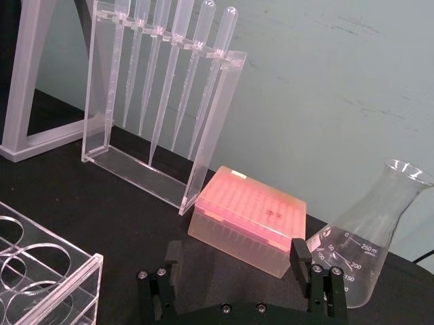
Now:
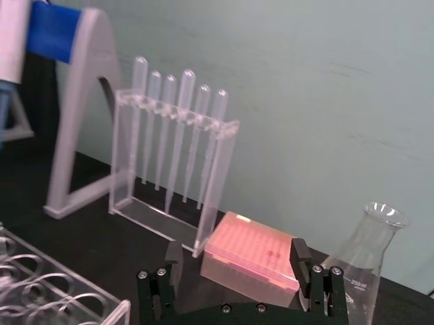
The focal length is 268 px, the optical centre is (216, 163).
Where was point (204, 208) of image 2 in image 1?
[196, 158]
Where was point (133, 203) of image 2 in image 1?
[109, 151]
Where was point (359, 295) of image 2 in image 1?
[368, 261]
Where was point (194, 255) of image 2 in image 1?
[181, 213]
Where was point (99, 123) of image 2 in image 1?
[72, 70]
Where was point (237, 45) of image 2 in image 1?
out of view
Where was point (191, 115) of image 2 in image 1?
[189, 38]
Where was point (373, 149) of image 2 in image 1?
[371, 118]
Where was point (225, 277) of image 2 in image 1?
[216, 237]
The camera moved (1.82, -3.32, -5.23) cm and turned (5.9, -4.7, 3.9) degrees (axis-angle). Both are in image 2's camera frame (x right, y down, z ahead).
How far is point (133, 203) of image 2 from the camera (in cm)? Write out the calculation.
Same point in image 1: (109, 151)
Lens distortion: small
Corrected for the turn = (109, 151) rotated by (-5.9, 4.7, -3.9) degrees = (134, 185)
Parallax in y = 185 − 203 = -18 px
Pixels from centre = 185 − 163 = 22 px
Depth = (focal length × move down − pixels from centre × move ahead) / parallax = (268 × (-3.32) − 22 × (-5.23)) / (-18) = (-889.76 − (-115.06)) / (-18) = -774.7 / (-18) = 43.0 cm
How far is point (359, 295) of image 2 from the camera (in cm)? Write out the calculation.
Same point in image 1: (368, 261)
Lens distortion: small
Corrected for the turn = (368, 261) rotated by (-5.9, 4.7, -3.9) degrees = (414, 287)
Parallax in x = 414 − 359 = 55 px
Pixels from centre = 414 − 216 = 198 px
Depth = (focal length × move right − pixels from centre × move ahead) / parallax = (268 × 1.82 − 198 × (-5.23)) / 55 = (487.76 − (-1035.54)) / 55 = 1523.3 / 55 = 27.7 cm
